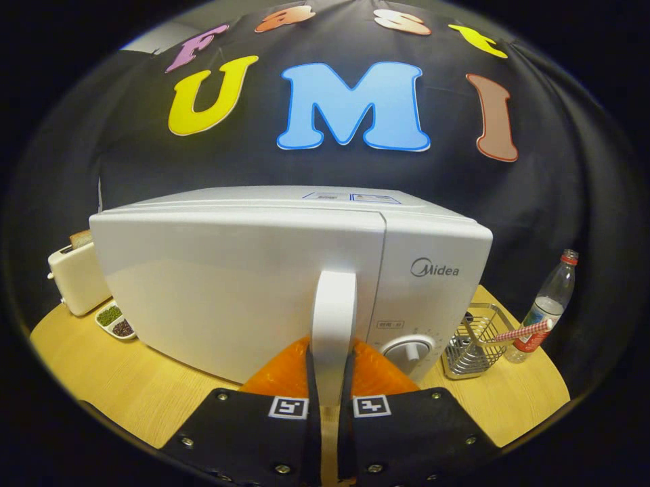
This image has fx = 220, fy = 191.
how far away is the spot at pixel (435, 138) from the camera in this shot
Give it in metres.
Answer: 0.390 metres
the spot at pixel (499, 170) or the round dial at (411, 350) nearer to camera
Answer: The round dial at (411, 350)
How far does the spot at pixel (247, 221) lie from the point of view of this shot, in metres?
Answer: 0.114 metres
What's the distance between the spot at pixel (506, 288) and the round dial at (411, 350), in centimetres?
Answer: 53.7 centimetres
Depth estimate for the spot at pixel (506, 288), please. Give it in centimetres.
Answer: 43.8 centimetres
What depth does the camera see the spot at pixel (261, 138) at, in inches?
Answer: 18.2 inches
